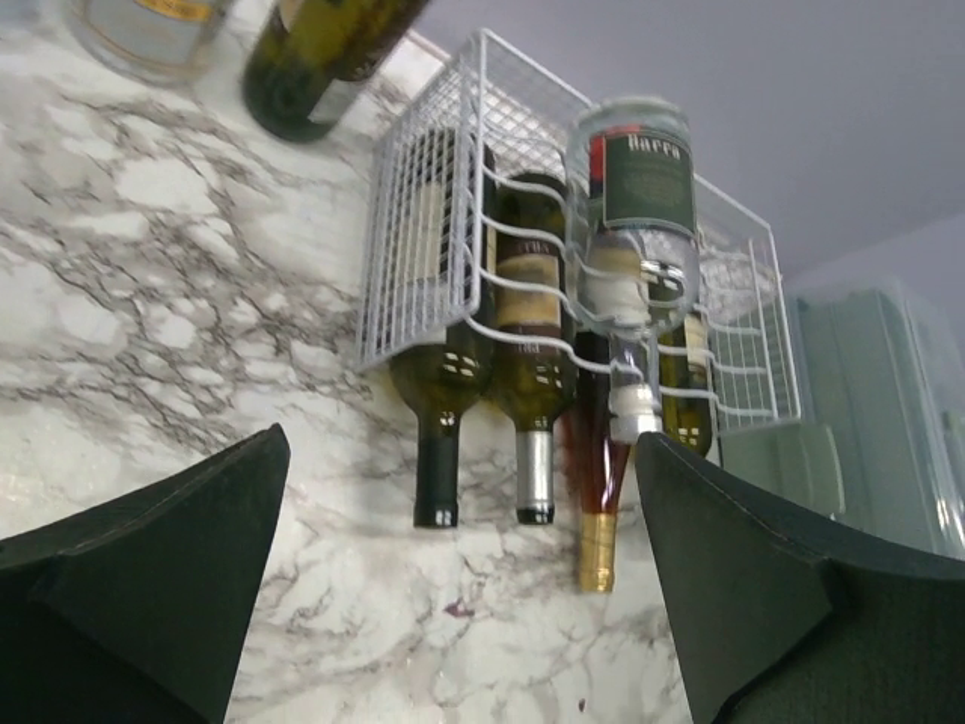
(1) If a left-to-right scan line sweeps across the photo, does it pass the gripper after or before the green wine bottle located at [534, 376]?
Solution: before
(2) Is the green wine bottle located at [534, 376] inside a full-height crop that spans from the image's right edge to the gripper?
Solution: yes
